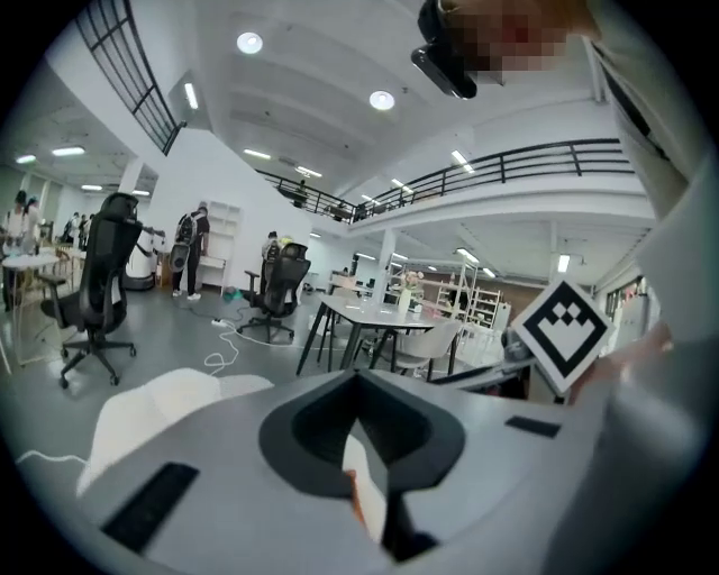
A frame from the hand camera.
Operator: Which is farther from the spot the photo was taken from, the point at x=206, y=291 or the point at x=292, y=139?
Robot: The point at x=292, y=139, by depth.
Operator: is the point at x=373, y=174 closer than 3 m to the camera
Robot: Nope.
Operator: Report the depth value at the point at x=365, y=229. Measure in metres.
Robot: Roughly 5.11 m.
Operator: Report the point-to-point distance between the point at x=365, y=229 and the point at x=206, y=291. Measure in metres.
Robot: Approximately 4.49 m.
